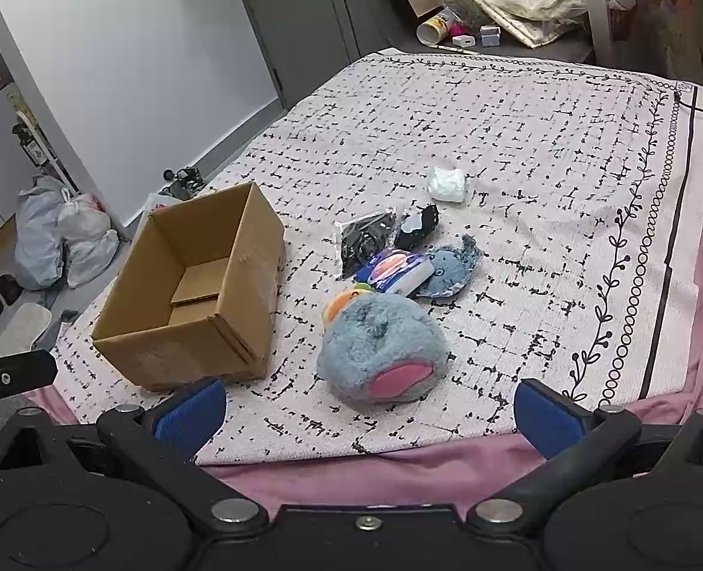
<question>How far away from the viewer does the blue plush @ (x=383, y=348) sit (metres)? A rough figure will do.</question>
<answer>0.32 m</answer>
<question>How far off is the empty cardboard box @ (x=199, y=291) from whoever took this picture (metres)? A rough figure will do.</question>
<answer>0.52 m</answer>
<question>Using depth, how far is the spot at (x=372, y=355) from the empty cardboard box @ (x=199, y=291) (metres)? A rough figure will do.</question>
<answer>0.28 m</answer>
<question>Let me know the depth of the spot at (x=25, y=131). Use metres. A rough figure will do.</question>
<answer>1.30 m</answer>
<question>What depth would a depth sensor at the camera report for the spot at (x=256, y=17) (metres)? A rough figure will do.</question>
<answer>1.59 m</answer>
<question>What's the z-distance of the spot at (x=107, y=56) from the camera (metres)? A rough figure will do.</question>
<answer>1.21 m</answer>
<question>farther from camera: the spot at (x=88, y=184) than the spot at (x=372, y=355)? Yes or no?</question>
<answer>yes</answer>
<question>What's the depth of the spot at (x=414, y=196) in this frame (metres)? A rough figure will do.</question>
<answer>0.51 m</answer>
